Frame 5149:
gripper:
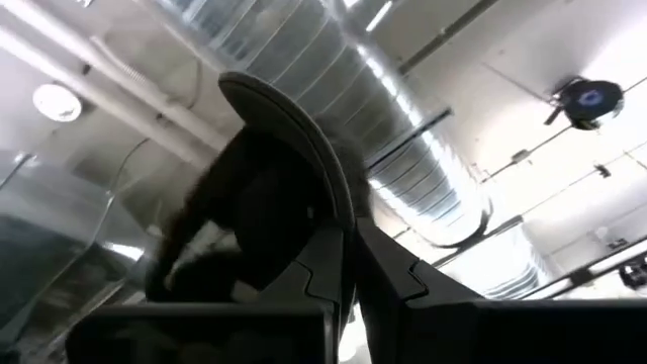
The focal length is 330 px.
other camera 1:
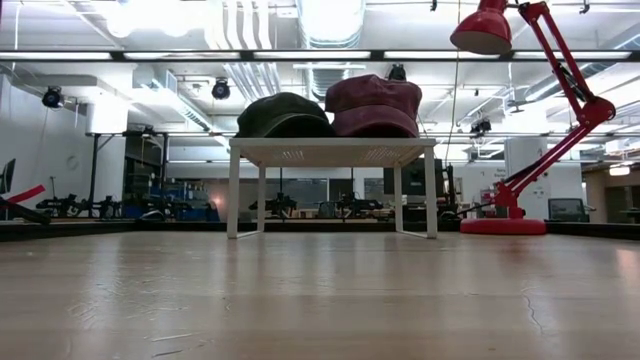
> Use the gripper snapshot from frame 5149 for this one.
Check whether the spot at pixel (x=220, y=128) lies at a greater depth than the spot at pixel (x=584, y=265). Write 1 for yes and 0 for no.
0
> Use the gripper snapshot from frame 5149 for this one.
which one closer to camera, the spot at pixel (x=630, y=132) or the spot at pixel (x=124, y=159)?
spot at pixel (x=124, y=159)
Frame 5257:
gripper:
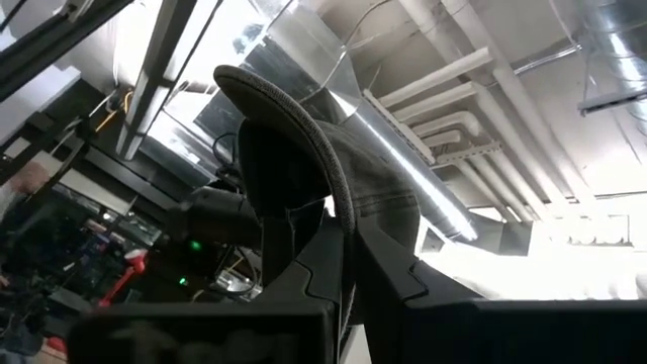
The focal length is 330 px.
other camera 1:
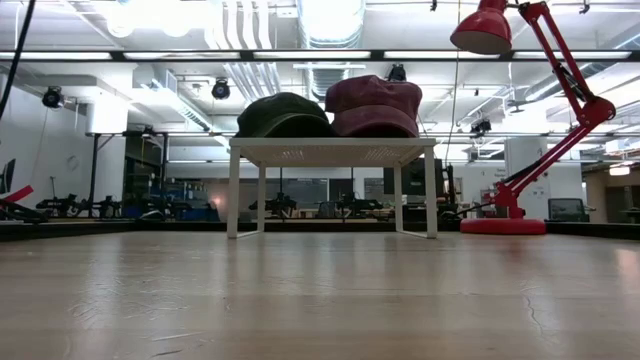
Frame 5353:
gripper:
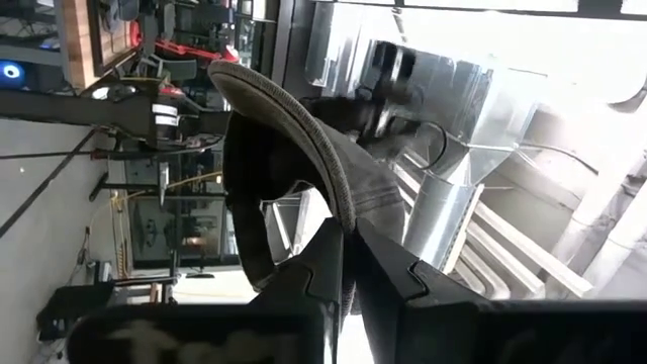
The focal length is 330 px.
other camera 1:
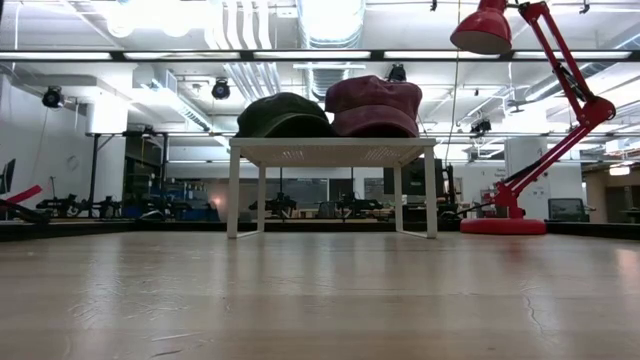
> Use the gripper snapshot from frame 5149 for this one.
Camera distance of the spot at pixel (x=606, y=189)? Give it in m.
2.87
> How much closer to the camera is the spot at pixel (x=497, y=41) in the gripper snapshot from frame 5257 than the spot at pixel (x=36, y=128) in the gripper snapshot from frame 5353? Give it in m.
1.05
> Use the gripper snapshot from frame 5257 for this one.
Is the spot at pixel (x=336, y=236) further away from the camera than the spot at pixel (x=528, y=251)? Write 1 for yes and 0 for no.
0
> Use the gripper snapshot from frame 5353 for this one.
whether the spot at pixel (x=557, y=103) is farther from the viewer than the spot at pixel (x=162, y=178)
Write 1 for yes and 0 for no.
0
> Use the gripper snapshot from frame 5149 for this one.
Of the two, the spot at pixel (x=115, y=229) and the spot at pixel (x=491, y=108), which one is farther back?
spot at pixel (x=491, y=108)
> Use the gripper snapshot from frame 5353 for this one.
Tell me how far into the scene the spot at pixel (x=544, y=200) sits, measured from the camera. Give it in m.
1.86
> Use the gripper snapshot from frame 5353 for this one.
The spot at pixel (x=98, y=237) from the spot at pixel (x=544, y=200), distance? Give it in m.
4.61
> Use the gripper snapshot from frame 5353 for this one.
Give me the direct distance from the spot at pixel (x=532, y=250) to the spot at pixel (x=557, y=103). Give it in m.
0.83
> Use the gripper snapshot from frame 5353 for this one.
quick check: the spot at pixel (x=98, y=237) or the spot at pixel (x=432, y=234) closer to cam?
spot at pixel (x=432, y=234)
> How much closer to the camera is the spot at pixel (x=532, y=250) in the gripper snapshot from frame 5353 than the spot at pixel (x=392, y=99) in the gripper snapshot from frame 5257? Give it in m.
0.40
